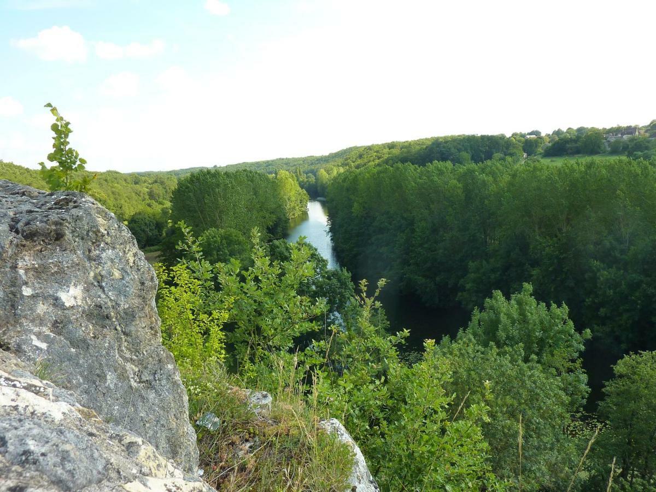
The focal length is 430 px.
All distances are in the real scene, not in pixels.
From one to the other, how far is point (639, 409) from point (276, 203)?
4958 centimetres

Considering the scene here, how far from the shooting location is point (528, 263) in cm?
3028

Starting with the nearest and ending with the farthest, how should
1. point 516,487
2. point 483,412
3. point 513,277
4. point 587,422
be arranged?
point 483,412, point 516,487, point 587,422, point 513,277

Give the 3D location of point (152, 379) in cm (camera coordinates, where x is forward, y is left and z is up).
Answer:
(322, 133, -101)

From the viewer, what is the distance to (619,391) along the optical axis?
13531 millimetres

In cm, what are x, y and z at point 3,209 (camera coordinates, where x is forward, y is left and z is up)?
(309, 236, 26)

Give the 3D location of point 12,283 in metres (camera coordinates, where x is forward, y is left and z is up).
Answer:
(2.73, 2.02, -0.24)

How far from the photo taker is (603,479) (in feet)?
37.4

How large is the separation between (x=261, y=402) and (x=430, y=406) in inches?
71.4

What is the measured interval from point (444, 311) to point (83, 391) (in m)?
35.3

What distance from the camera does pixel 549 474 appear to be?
11461mm

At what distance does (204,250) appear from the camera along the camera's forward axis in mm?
27156

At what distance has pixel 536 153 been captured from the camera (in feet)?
261

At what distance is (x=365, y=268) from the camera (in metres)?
46.9

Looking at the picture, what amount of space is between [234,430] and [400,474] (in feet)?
5.68

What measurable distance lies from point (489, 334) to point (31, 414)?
20.9 meters

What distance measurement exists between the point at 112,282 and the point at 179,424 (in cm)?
118

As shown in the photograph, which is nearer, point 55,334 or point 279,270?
point 55,334

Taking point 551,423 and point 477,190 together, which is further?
point 477,190

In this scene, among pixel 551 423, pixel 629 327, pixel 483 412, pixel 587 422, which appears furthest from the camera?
pixel 629 327

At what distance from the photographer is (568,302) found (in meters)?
27.7

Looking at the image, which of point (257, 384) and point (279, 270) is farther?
point (279, 270)

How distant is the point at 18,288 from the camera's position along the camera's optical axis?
8.98ft
